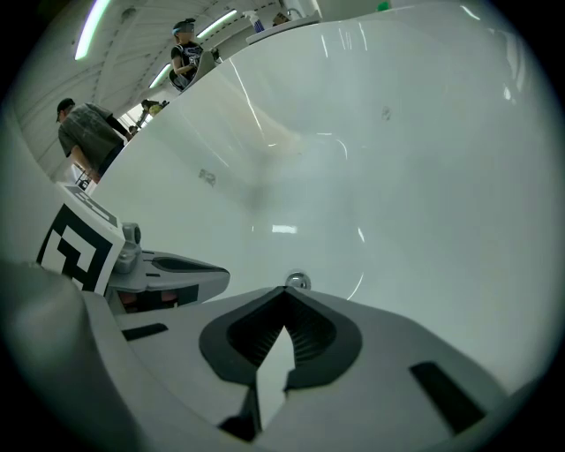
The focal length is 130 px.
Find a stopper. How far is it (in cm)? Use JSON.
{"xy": [298, 282], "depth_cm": 32.1}
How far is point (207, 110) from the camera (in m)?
0.379
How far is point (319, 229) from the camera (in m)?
0.362
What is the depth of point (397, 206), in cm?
26.5
